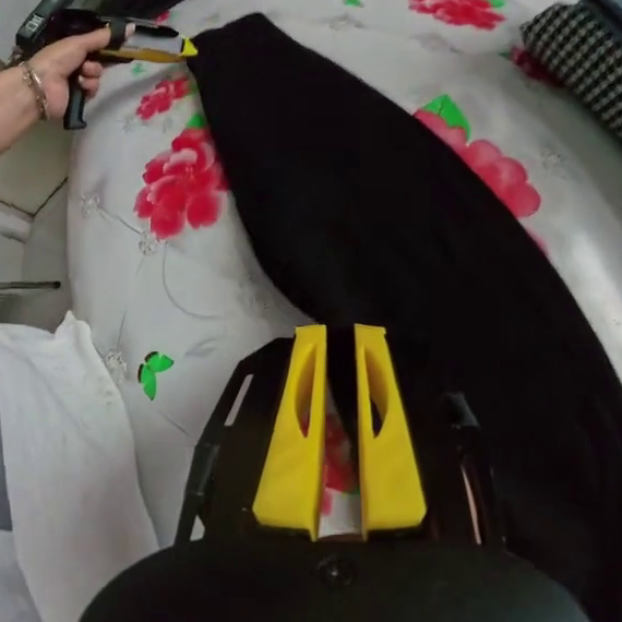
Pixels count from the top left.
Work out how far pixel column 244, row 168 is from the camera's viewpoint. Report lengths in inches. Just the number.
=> 10.7
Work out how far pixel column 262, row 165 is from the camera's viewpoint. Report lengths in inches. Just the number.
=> 10.4
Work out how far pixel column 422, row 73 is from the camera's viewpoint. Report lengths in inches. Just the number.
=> 10.6
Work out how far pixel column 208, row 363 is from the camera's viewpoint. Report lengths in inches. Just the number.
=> 9.7
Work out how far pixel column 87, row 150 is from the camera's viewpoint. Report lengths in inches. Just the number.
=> 14.1
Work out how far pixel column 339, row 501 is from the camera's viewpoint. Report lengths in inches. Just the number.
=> 8.0
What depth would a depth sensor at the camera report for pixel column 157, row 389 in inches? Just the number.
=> 9.9
